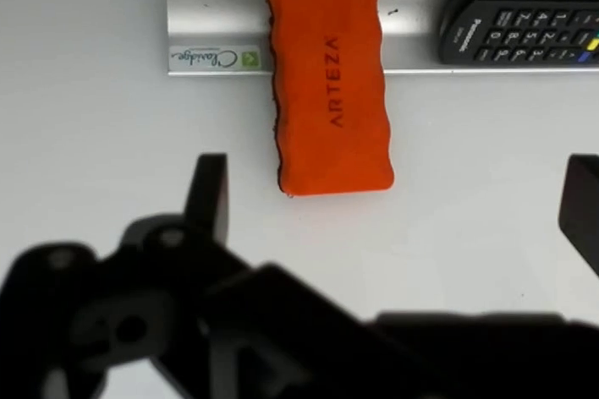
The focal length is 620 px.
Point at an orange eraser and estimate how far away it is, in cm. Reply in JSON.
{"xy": [333, 131], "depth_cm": 30.4}
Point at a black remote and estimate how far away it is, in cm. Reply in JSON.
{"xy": [529, 25], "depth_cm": 33.9}
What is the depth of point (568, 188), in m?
0.16
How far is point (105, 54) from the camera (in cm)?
35.3
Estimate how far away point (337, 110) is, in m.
0.31
